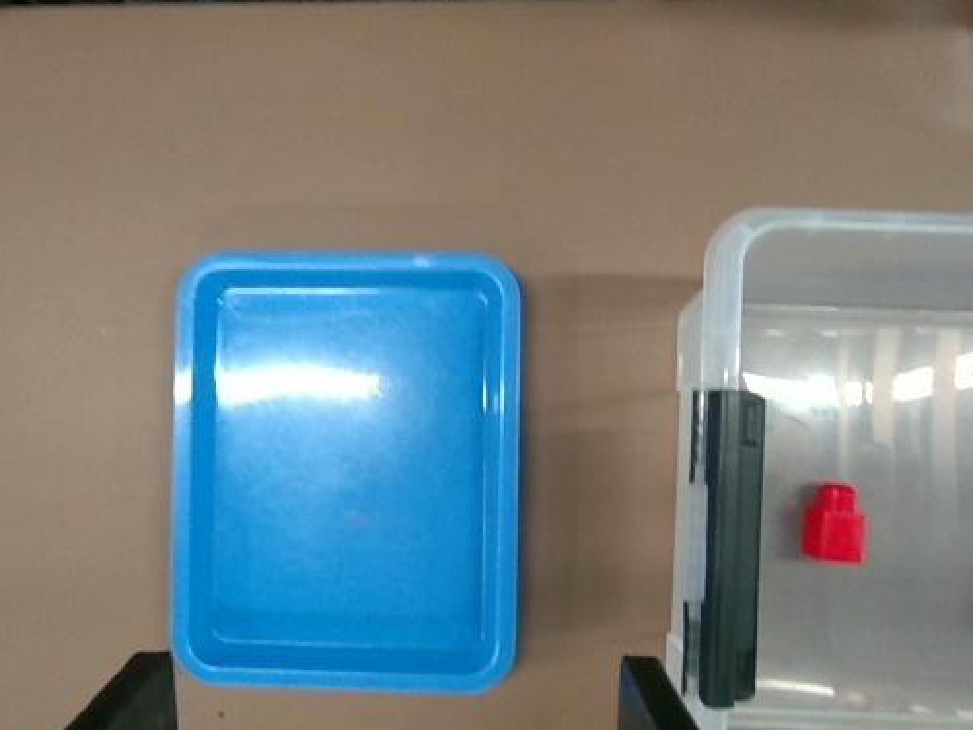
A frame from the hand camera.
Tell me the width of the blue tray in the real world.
~26.3 cm
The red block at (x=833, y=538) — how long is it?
~5.7 cm
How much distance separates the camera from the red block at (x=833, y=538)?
~54.6 cm
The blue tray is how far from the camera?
~60.2 cm
